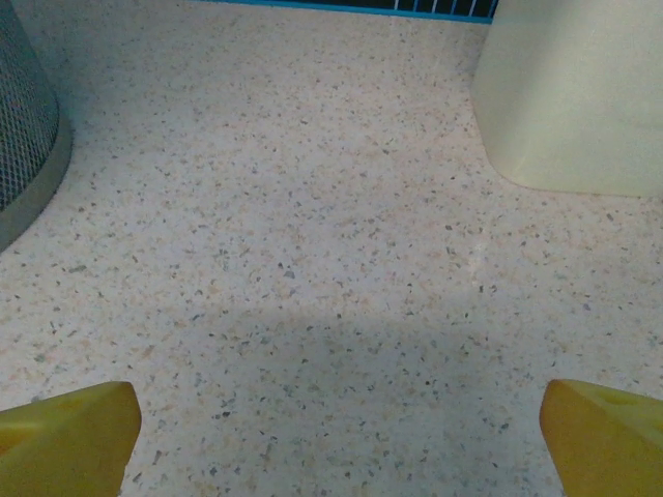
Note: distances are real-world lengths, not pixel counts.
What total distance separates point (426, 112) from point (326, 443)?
0.736 ft

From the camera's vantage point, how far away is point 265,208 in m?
0.222

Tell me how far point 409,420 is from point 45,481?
128mm

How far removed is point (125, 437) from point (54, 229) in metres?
0.160

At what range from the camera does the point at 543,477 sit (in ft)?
0.502

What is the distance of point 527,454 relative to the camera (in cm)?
15.7

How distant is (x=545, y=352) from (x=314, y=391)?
0.106 meters

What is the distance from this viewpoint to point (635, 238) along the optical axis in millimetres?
226

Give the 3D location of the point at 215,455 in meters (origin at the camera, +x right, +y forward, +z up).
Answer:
(-0.044, 0.151, -0.076)

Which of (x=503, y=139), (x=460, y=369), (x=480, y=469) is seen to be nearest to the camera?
(x=480, y=469)

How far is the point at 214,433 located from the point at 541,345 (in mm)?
147

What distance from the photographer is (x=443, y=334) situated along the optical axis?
0.185 meters

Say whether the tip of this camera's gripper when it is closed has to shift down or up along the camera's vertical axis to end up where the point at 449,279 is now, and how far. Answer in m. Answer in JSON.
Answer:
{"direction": "up", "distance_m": 0.021}

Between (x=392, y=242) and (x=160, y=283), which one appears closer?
(x=160, y=283)

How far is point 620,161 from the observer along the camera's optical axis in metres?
0.220

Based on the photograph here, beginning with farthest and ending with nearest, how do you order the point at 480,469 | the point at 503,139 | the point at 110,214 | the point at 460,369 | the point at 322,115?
the point at 322,115 → the point at 503,139 → the point at 110,214 → the point at 460,369 → the point at 480,469

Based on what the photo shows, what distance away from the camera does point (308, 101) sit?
28.1 cm

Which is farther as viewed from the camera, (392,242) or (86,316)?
(392,242)

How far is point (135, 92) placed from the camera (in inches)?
10.82

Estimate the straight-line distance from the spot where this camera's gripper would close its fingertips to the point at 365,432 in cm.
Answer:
7.6

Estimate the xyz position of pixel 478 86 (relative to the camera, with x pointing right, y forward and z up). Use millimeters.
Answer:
(100, 278, 115)

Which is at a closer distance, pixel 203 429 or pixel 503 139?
pixel 203 429

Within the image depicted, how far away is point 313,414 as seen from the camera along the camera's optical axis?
16.1 cm

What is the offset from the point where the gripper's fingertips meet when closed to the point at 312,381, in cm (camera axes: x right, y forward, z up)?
(-1.0, 7.6, -1.9)

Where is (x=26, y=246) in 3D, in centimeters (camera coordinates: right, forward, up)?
(-15.1, 19.8, 0.3)

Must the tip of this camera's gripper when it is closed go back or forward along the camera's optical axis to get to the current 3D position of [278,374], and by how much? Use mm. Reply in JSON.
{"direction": "forward", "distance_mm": 77}

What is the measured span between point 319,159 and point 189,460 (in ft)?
0.564
